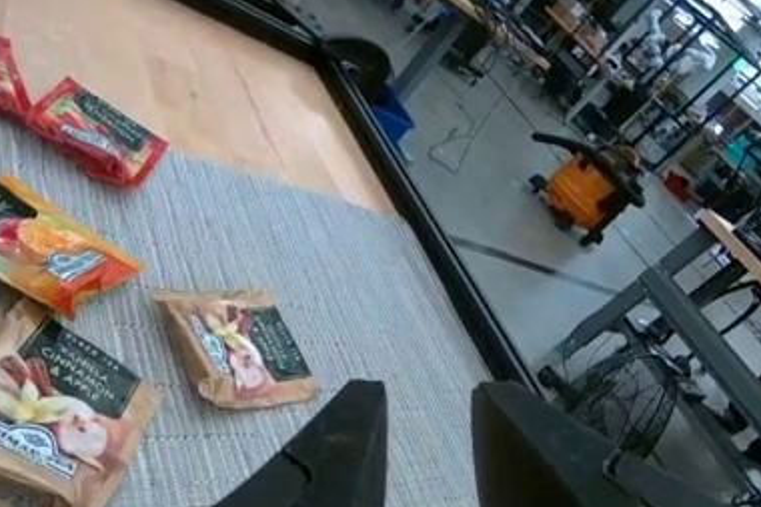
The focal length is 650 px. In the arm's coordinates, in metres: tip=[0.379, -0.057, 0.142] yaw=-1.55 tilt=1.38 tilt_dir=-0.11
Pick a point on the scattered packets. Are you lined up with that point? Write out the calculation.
Scattered packets: pixel (23, 239)
Going straight down, the gripper lands: below the picture
Gap right in the picture: about -0.093 m
Gap up in the picture: about 0.149 m
Picture right, in the arm's axes = (cos(yaw), sin(yaw)) = (cos(-1.55), sin(-1.55)) = (0.021, -1.000)
Picture up, in the arm's axes = (-sin(yaw), cos(yaw)) = (1.000, 0.021)
Move = gap right * picture right + gap up * picture up = -0.093 * (0.021, -1.000) + 0.149 * (1.000, 0.021) = (0.147, 0.096) m
New position = tip + move = (0.379, -0.057) + (0.147, 0.096) = (0.526, 0.039) m
Length of the move = sqrt(0.147^2 + 0.096^2) = 0.176 m
Lined up (within 0.02 m)? 0.176 >= 0.02, so no
